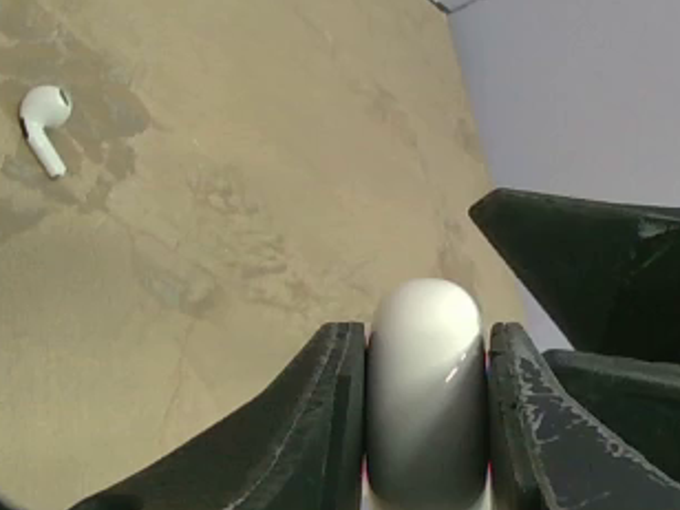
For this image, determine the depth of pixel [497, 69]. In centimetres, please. 88.0
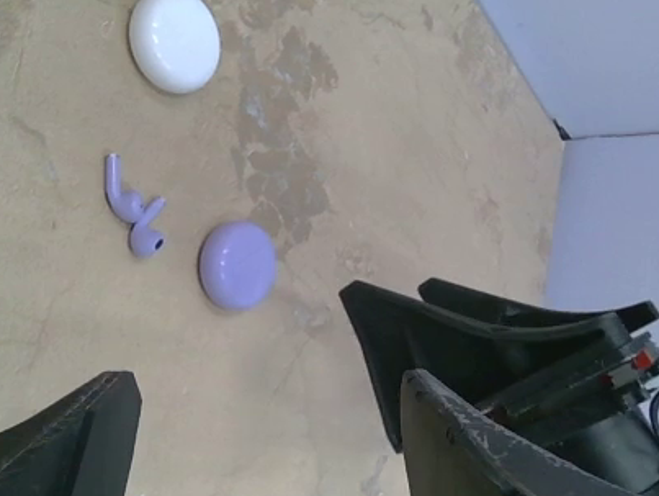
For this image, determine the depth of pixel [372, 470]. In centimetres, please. 49.6
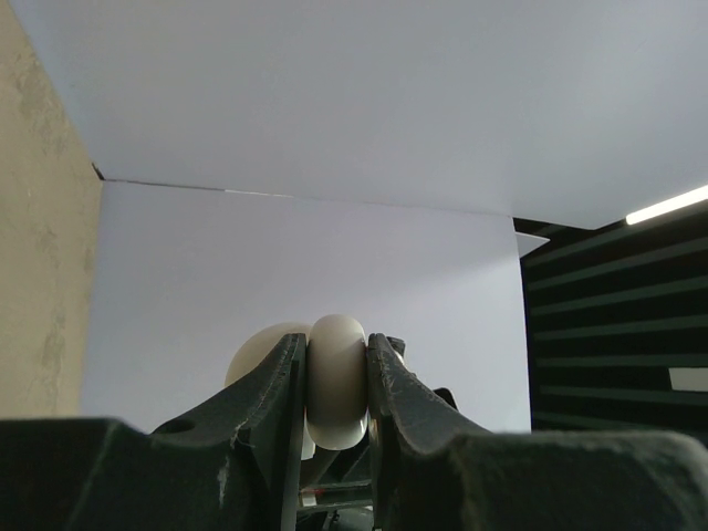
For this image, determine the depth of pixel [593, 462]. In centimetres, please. 3.2
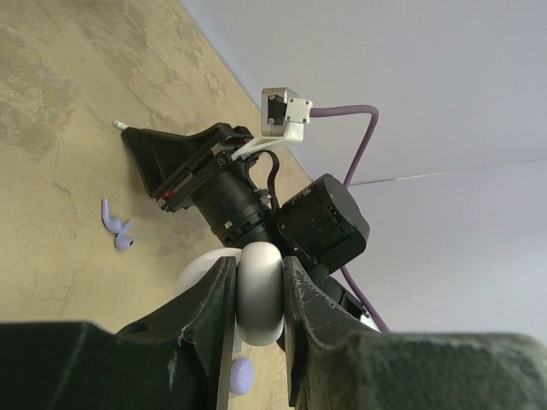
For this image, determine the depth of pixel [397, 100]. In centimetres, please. 65.5
